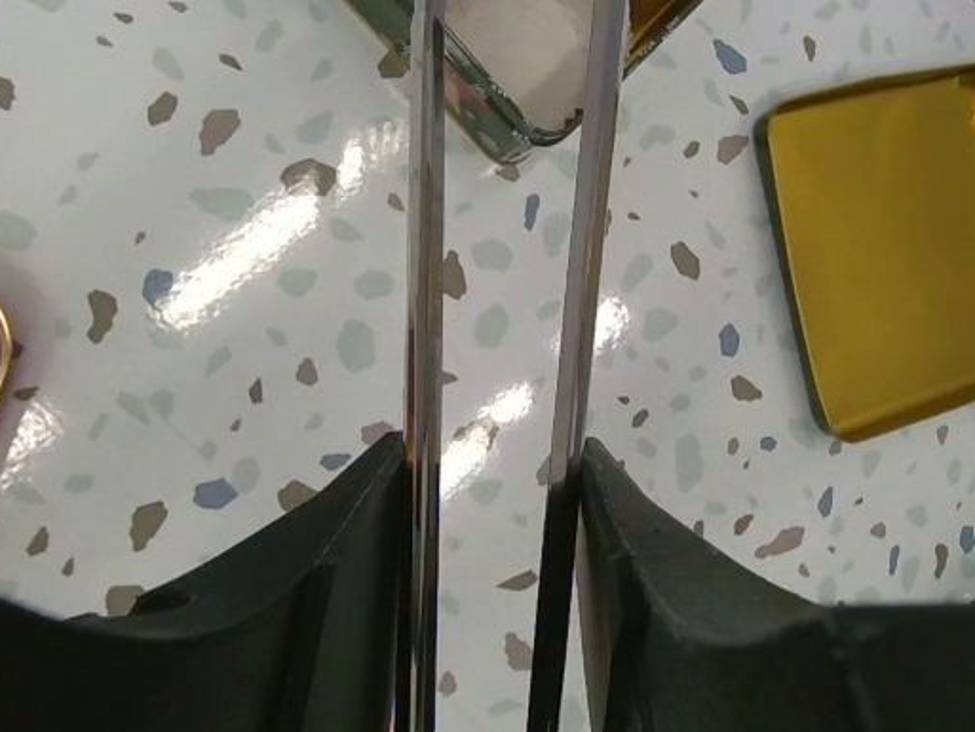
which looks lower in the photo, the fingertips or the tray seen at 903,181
The fingertips.
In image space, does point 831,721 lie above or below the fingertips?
Below.
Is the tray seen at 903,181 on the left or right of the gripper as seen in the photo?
right
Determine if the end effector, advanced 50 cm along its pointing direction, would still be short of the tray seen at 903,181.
No.
